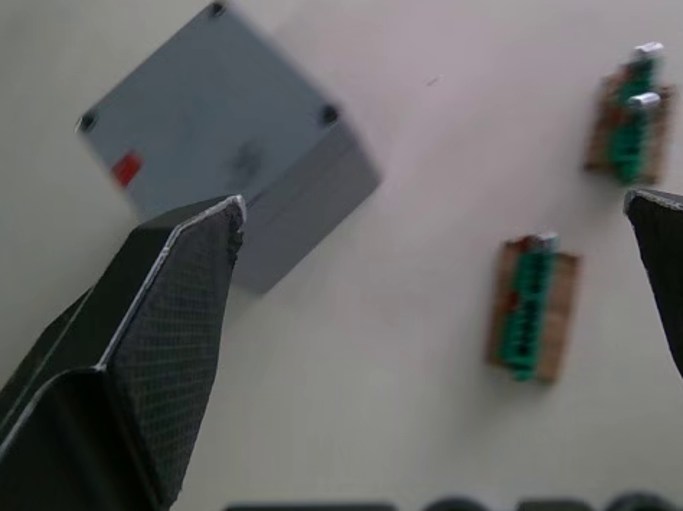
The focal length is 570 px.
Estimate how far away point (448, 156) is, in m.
0.226
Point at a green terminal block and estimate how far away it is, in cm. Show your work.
Location: (522, 336)
Edge pixels: (515, 376), (539, 237)
Span in the image = sqrt((539 - 515)^2 + (376 - 237)^2) = 141 px
Actual span ≈ 4.7 cm
Distance = focal length * actual span / span in the image = 570 * 4.7 / 141 = 19.0 cm
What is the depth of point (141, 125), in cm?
19.6
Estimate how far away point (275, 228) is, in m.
0.196
